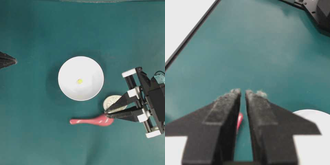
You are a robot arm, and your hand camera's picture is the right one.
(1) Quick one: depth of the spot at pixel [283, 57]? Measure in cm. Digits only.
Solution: 50.7
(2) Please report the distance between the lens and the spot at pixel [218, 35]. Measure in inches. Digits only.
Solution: 20.1
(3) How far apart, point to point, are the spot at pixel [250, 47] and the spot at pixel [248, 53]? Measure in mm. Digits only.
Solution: 17
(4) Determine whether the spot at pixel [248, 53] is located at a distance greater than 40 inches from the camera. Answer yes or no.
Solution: No.
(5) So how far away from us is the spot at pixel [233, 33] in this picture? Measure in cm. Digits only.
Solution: 52.0
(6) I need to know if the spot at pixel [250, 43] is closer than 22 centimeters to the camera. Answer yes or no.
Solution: No.
